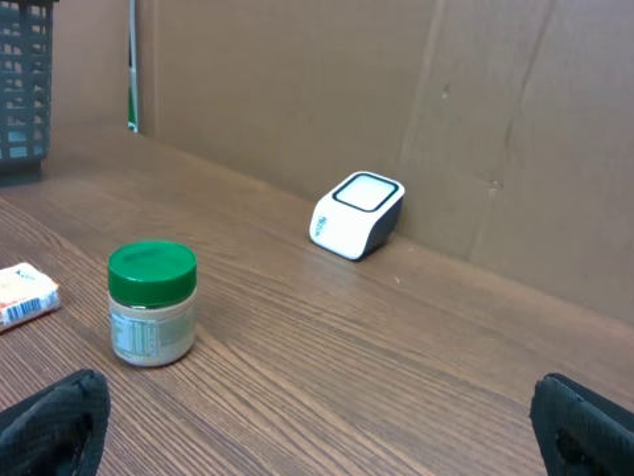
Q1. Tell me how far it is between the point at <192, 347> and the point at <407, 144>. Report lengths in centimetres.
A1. 43.0

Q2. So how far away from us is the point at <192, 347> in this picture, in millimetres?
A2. 380

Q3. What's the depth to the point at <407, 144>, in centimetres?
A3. 64.2

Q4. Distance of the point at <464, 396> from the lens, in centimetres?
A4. 37.2

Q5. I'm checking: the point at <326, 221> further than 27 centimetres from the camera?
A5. Yes.

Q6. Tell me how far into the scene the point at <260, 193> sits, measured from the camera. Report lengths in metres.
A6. 0.758

